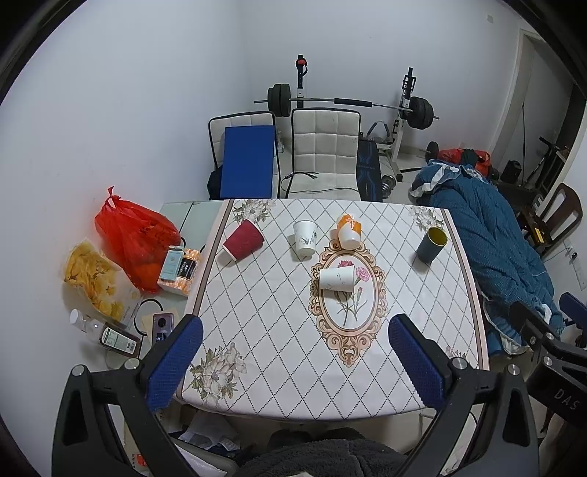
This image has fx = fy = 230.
Please compare the spot at [171, 379] and the table at [433, 301] and say which is nearer to the camera.
The spot at [171, 379]
how much further is the spot at [267, 70] than the spot at [237, 418] from the cam
Give it in cm. No need to be exact.
73 cm
The spot at [433, 304] — depth? Give it in cm. No need to be exact.
53 cm
Give me the range from the camera to the spot at [301, 248]. Give it in cm. No need to be exact.
61 cm
Estimate the distance between the camera and the spot at [475, 259]. Give it in cm. No need to be exact.
103 cm
Estimate the true distance between the table at [433, 301] and the spot at [293, 399]. Give it in cm. No need to be exact.
45 cm
I'd like the distance from the camera to the spot at [293, 399]. Give it in cm. No need to be exact.
42 cm
